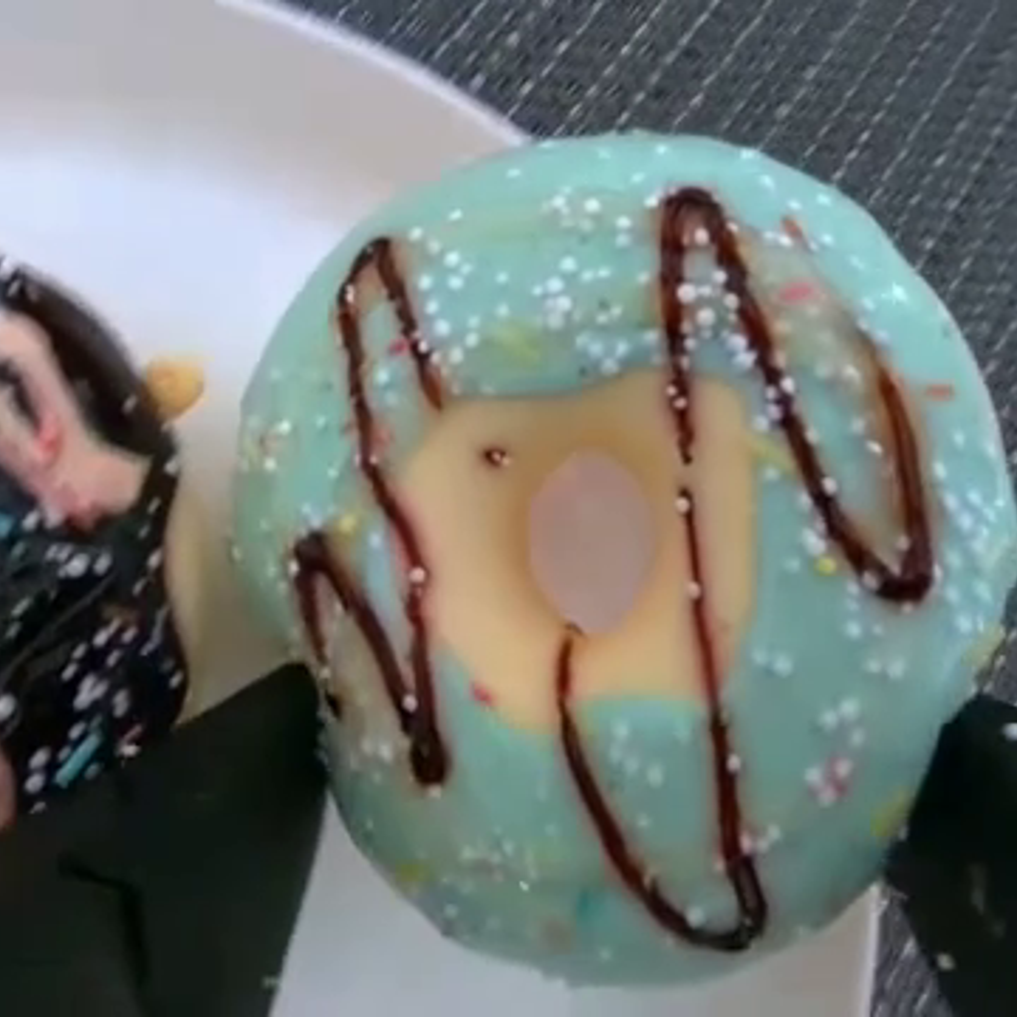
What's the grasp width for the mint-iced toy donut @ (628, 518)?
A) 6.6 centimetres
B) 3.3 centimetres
A
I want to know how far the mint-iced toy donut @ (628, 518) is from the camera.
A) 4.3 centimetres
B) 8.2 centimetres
B
